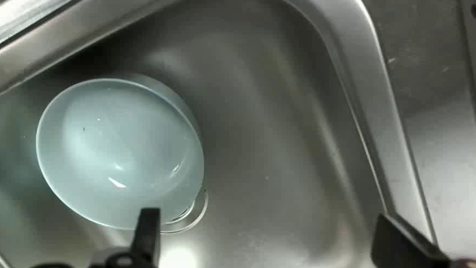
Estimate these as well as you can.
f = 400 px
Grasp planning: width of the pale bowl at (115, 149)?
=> Around 18.1 cm, I'd say.
